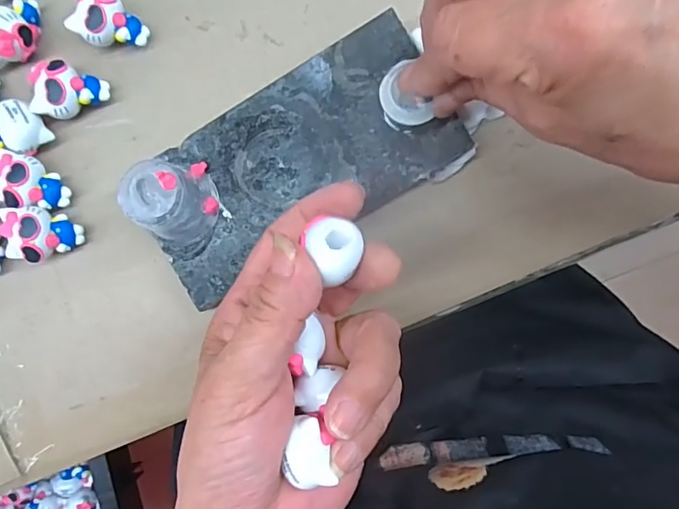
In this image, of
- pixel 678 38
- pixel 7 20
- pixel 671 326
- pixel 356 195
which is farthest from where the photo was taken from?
pixel 671 326

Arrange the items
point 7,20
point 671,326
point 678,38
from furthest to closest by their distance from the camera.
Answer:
point 671,326, point 7,20, point 678,38

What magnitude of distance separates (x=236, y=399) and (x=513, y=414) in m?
0.17

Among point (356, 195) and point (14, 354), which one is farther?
point (14, 354)

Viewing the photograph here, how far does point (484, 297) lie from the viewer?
0.26 m

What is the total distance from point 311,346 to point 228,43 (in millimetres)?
164

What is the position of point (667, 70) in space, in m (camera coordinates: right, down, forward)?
(0.089, -0.050, 0.149)

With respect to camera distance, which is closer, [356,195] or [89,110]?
[356,195]

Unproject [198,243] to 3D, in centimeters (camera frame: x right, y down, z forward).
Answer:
(-6.6, -0.5, 22.9)

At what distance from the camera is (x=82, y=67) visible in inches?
9.67

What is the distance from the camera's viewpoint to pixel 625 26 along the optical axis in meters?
0.14

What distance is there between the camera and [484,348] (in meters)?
0.27

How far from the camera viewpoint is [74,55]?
24.7cm

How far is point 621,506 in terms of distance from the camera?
0.18 meters

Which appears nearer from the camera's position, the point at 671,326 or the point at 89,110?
the point at 89,110

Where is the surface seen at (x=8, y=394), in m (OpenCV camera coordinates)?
(-0.171, 0.072, 0.240)

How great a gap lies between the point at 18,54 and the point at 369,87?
17.0 centimetres

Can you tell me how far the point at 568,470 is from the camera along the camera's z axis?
194mm

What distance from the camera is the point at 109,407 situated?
241mm

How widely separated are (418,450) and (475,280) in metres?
0.09

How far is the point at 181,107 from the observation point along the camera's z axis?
0.25 meters

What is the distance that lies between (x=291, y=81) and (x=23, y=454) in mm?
230

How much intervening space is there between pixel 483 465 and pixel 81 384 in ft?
0.63
